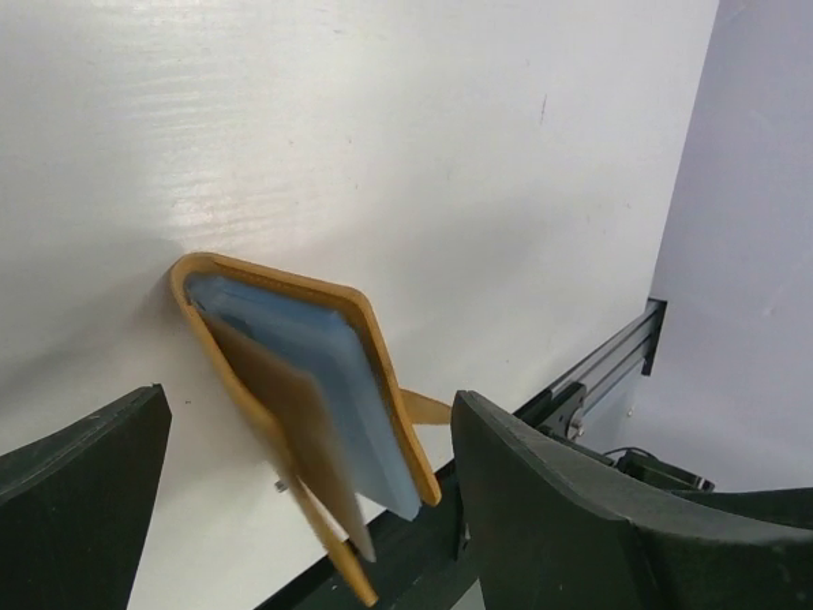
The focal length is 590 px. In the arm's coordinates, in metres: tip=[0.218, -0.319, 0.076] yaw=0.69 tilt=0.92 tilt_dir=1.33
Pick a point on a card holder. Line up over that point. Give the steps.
Card holder: at (317, 396)
Going straight down, the gripper lands at: (165, 329)
Error right in the image ≈ 0.014 m
Error up in the image ≈ -0.009 m
Image right, in the arm's axes = (cos(yaw), sin(yaw)) = (cos(0.69), sin(0.69)) = (0.771, 0.637)
Image up, in the arm's axes = (-sin(yaw), cos(yaw)) = (-0.637, 0.771)
Move = error right × image right + error up × image up = 0.014 × (0.771, 0.637) + (-0.009) × (-0.637, 0.771) = (0.017, 0.002) m
Target = tip + move = (0.218, -0.319) + (0.017, 0.002) = (0.235, -0.317) m
Length of the move = √(0.017² + 0.002²) = 0.017 m
Lined up to begin with (within 0.02 m)? 0.017 < 0.02, so yes
